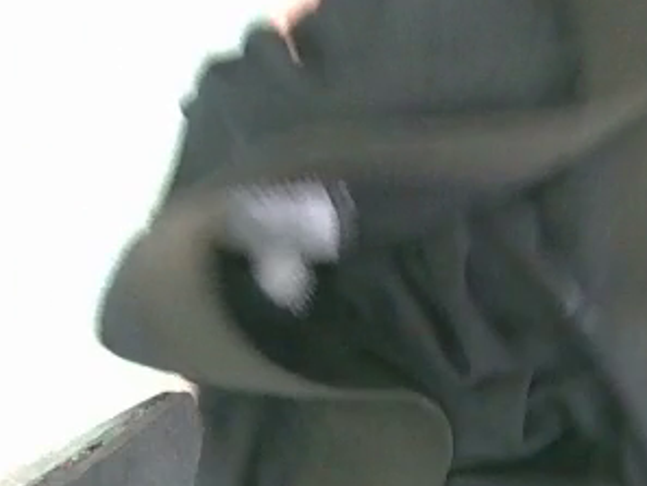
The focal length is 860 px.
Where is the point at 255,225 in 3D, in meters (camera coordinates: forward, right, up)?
(0.250, -0.018, 0.005)

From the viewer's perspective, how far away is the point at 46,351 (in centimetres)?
29.3

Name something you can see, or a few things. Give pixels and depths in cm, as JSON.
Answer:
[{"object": "black underwear", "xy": [449, 266], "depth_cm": 25.1}]

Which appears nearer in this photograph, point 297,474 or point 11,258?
point 297,474

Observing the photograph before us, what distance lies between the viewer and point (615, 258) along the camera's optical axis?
0.824 feet

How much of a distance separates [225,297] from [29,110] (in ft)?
0.290

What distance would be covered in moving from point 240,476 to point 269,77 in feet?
0.404

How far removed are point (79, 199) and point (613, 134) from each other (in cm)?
16.6

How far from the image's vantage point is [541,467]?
264 millimetres

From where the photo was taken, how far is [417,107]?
0.821 feet

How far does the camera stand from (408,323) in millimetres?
254

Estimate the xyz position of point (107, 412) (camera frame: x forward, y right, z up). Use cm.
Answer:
(29.5, -6.9, -5.6)

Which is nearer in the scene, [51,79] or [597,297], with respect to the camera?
[597,297]

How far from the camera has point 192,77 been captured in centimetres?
28.1

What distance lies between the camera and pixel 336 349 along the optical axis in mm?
260

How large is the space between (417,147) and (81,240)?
11.4cm

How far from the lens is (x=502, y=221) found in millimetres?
247
